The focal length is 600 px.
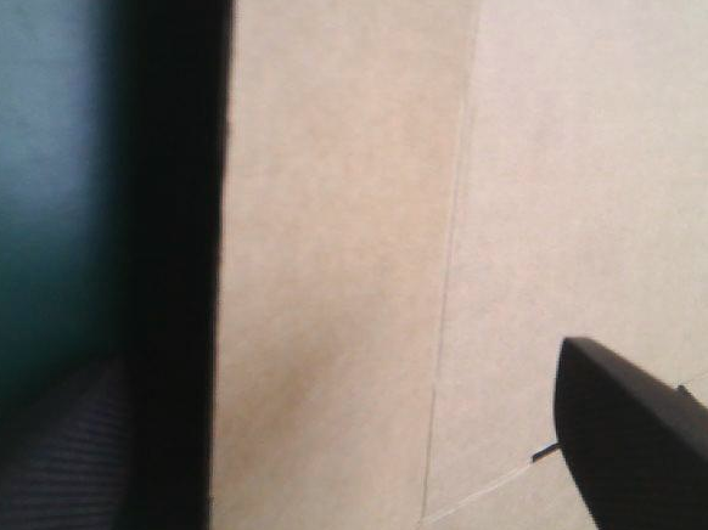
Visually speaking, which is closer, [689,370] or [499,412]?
[499,412]

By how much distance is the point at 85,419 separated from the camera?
98 mm

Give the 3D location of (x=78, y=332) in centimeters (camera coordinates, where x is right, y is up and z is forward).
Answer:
(-5.7, -1.4, 12.5)

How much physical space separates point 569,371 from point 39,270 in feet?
0.34

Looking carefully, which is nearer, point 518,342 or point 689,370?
point 518,342

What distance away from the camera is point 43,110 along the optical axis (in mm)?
111

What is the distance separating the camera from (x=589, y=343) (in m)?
0.12

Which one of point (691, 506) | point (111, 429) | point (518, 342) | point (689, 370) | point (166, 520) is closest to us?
point (691, 506)

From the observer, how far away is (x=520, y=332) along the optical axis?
0.743ft

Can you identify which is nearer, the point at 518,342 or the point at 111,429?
the point at 111,429

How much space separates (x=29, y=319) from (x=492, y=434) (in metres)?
0.17

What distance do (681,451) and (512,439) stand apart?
163mm

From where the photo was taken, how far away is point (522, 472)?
9.73 inches

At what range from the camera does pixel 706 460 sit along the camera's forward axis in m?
0.08

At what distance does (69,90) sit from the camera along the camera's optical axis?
4.47 inches

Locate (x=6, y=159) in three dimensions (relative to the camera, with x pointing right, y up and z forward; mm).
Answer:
(-64, 19, 109)

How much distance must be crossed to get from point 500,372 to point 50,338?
15.6 centimetres

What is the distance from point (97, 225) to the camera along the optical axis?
122 mm

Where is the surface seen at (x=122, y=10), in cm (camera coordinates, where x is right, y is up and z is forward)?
(-4.6, 5.0, 11.6)

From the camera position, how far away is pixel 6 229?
0.11 metres

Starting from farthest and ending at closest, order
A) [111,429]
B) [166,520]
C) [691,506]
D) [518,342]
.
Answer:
[518,342] → [166,520] → [111,429] → [691,506]
